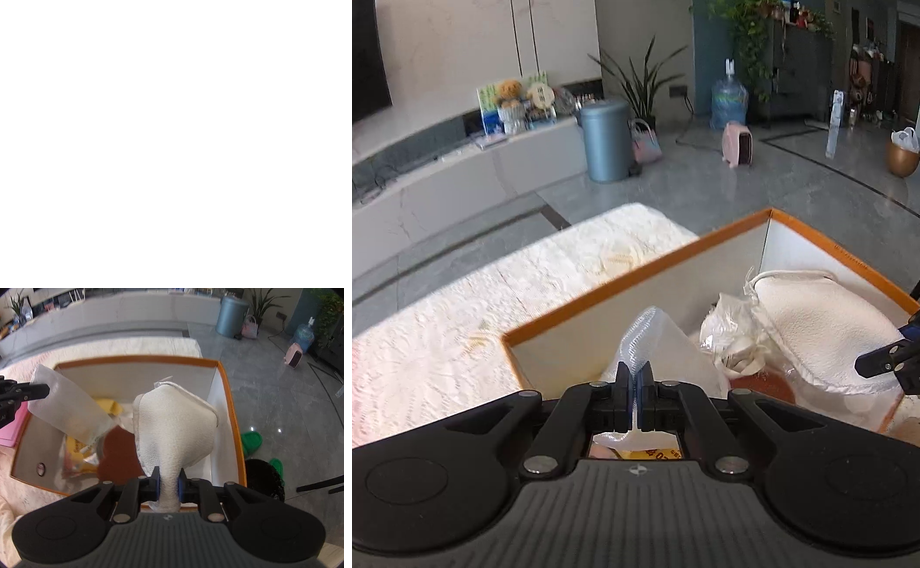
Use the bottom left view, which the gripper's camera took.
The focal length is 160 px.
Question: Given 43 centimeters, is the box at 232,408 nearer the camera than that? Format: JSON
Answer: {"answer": true}

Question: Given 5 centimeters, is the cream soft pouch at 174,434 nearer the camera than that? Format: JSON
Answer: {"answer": false}

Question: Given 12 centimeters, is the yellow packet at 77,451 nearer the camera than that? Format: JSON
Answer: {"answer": false}

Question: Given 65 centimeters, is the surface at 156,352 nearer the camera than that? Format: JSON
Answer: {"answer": true}

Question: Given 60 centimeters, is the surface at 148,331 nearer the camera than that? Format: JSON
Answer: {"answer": false}

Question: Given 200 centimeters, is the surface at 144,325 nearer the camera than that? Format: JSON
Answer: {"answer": true}

